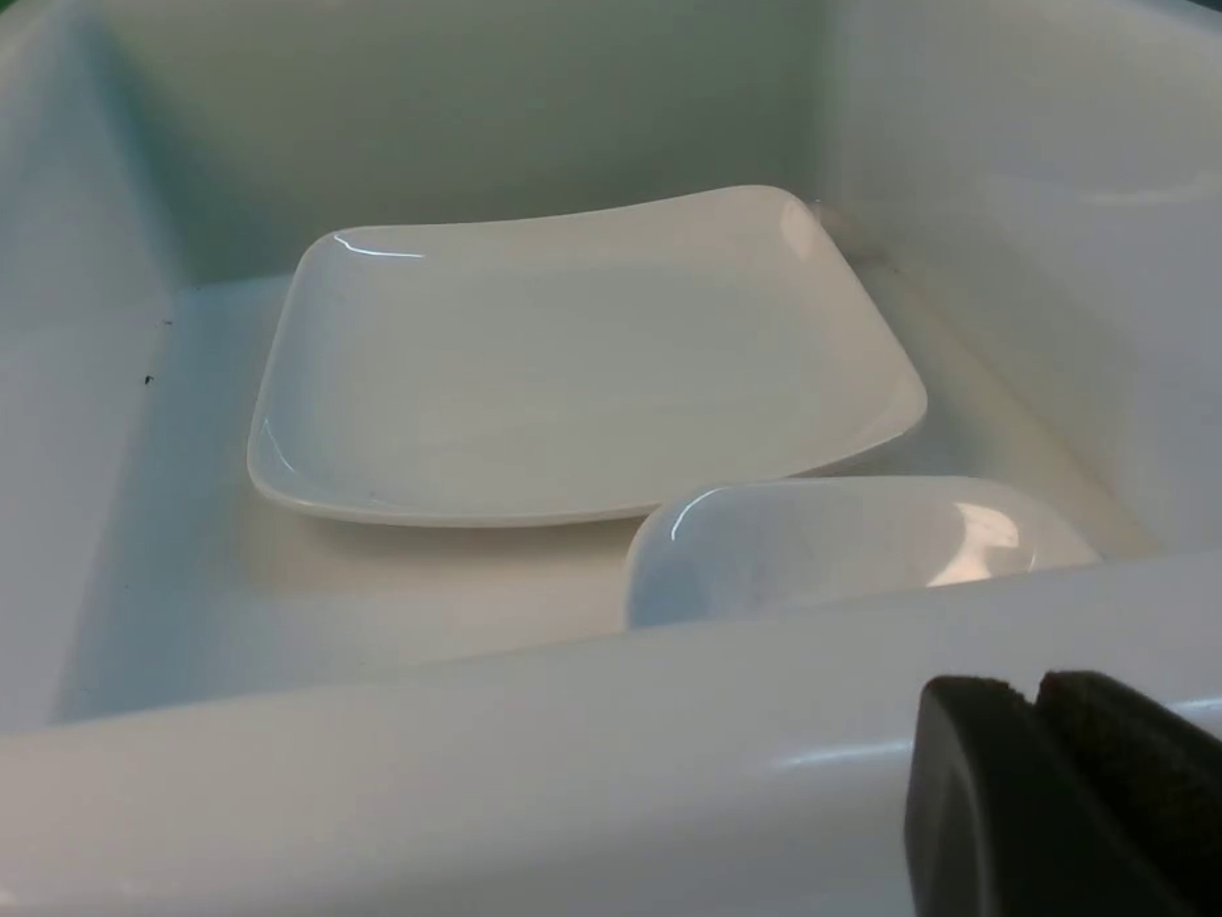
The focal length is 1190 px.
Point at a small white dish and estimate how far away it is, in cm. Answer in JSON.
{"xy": [537, 371], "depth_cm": 50.3}
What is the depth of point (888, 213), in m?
0.542
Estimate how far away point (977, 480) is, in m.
0.392
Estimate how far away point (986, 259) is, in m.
0.463
